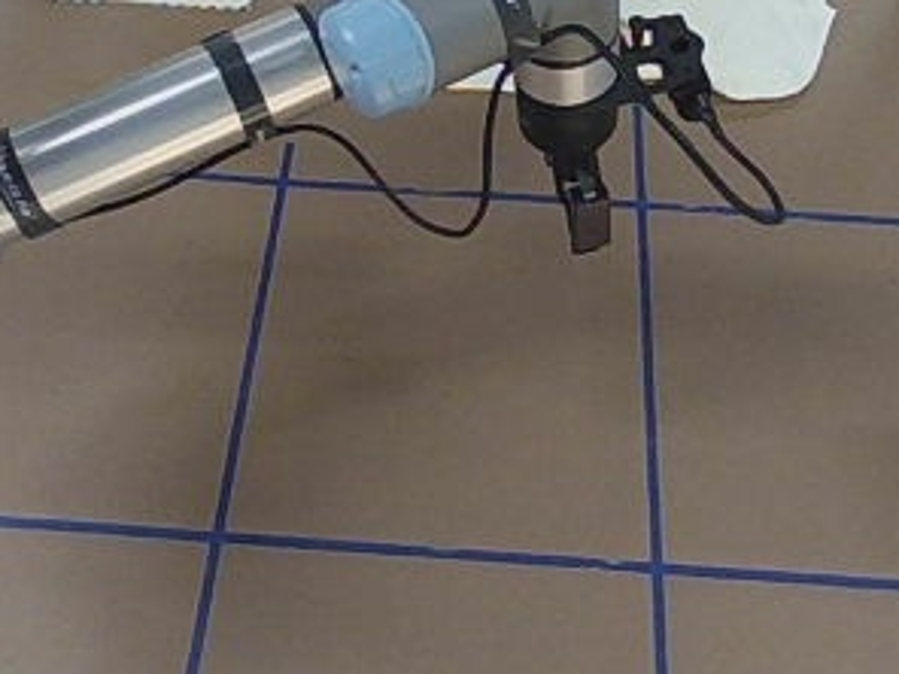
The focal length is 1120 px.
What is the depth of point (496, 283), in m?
1.18
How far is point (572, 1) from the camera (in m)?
0.68
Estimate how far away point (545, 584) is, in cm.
99.7
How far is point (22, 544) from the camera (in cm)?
101.6
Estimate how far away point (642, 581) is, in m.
1.00
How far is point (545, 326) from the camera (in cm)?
114.8
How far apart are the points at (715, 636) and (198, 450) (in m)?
0.50
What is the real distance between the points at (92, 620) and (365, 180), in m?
0.53
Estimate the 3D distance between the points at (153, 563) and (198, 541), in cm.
4.3
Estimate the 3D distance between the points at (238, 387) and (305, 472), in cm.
11.4
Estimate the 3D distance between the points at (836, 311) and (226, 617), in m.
0.68
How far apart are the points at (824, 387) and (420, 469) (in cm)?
40.9
